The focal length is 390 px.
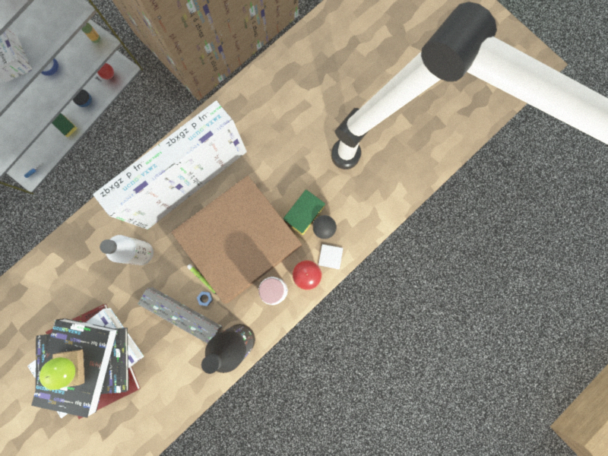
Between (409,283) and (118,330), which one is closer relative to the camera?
(118,330)

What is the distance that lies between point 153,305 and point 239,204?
312 mm

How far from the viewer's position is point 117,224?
100.0 cm

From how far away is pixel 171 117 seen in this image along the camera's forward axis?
203.0 centimetres

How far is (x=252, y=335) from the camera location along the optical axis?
931mm

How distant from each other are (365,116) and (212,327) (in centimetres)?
58.3

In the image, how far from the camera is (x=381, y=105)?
0.640 meters

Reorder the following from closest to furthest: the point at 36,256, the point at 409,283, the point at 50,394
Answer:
the point at 50,394 < the point at 36,256 < the point at 409,283

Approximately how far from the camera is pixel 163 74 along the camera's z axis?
81.30 inches

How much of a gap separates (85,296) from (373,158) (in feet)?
2.632

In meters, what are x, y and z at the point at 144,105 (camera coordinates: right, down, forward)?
(-0.824, -0.636, 2.040)

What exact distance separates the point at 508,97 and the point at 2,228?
2.252 m

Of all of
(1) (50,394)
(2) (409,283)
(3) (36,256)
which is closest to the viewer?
(1) (50,394)

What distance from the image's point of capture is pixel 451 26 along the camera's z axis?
1.404 feet

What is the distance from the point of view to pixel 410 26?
3.532 ft

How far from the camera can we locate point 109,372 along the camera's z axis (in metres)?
0.891

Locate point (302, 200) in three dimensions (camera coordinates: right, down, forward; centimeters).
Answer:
(-0.3, -6.8, 97.0)

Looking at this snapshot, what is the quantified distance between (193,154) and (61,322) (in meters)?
0.475

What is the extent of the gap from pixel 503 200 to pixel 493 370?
82.1 centimetres

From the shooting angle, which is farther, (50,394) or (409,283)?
(409,283)

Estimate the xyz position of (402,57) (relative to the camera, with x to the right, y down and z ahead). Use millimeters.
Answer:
(266, -460, 1063)

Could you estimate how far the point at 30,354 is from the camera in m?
0.955

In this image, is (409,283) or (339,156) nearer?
(339,156)
